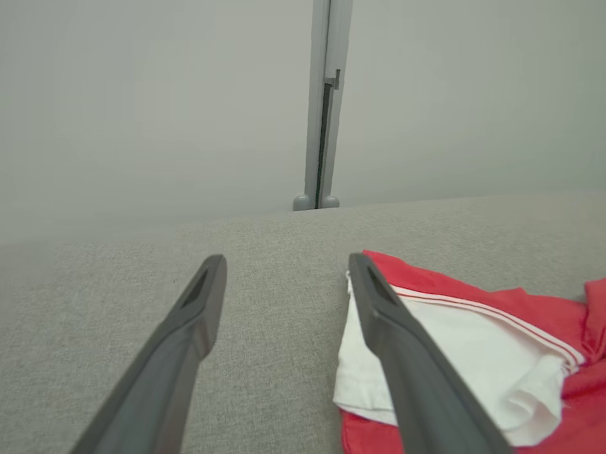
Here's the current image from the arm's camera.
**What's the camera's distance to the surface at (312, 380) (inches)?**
7.7 inches

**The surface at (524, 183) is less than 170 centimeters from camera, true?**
yes

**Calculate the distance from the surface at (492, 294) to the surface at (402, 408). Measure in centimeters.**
22.0 centimeters

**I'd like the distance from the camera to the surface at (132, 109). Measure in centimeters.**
56.9 centimeters

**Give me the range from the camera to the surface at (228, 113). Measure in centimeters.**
61.1 centimeters

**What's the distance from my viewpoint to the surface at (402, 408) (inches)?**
2.6 inches

